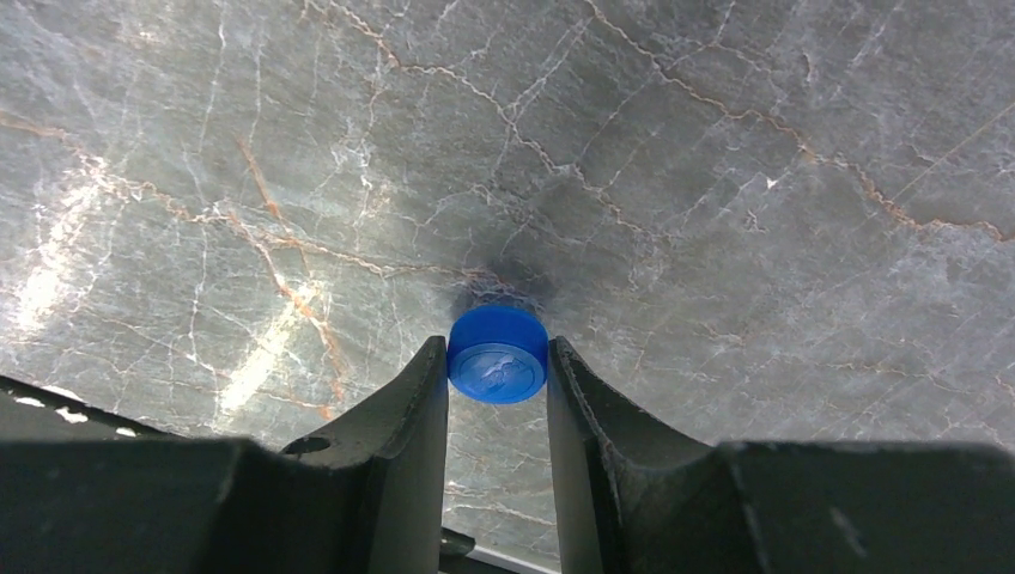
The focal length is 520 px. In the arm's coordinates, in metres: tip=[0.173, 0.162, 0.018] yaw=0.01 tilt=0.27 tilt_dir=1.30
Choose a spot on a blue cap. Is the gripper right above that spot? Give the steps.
Blue cap: at (498, 346)
Where the gripper would land: (499, 346)
Gap right in the image ≈ -0.001 m
Gap up in the image ≈ 0.009 m
Image right, in the arm's axes = (cos(yaw), sin(yaw)) = (cos(0.01), sin(0.01)) = (1.000, 0.010)
Image up, in the arm's axes = (-sin(yaw), cos(yaw)) = (-0.010, 1.000)
Move = gap right * image right + gap up * image up = -0.001 * (1.000, 0.010) + 0.009 * (-0.010, 1.000) = (-0.001, 0.009) m
Goal = tip + move = (0.173, 0.162) + (-0.001, 0.009) = (0.172, 0.171) m
Length of the move = sqrt((-0.001)^2 + 0.009^2) = 0.009 m
Lined up (within 0.02 m)? 0.009 < 0.02, so yes
